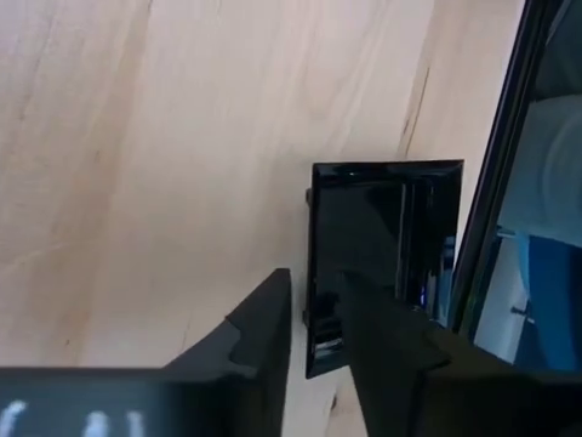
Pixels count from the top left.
range offset the black frame rail at (502, 158) behind the square glossy black plate at (382, 231) - 5cm
measured depth of the surface at (376, 130) - 13cm
distance from camera to the surface at (449, 238) - 13cm
which nearer the surface at (286, 157) or the surface at (418, 325) - The surface at (418, 325)
d(the surface at (198, 171), the square glossy black plate at (382, 231)) - 6cm
